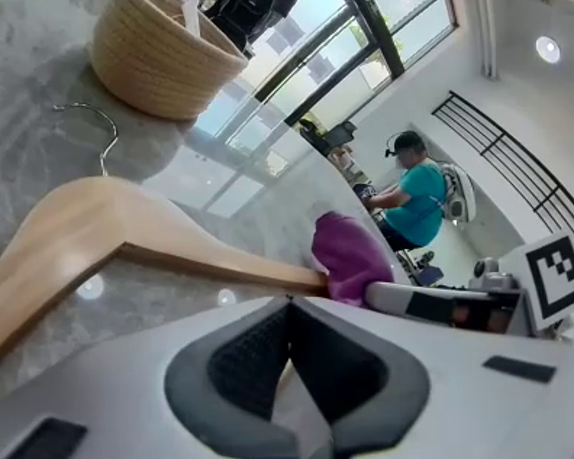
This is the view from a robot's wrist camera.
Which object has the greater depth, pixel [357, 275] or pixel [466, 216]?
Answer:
Pixel [466, 216]
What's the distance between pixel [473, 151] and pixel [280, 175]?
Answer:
506 cm
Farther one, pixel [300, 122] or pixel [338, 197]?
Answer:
Pixel [300, 122]
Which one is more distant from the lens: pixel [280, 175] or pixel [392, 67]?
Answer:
Pixel [392, 67]
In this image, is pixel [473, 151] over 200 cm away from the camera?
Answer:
Yes
